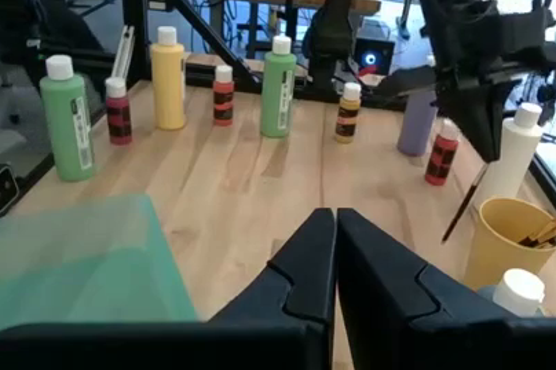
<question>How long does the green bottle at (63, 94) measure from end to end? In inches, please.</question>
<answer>~6.4 inches</answer>
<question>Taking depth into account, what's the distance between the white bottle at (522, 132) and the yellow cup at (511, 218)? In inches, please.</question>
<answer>~5.3 inches</answer>
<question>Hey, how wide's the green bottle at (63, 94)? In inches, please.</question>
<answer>~1.9 inches</answer>
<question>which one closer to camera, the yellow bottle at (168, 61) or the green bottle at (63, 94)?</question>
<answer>the green bottle</answer>
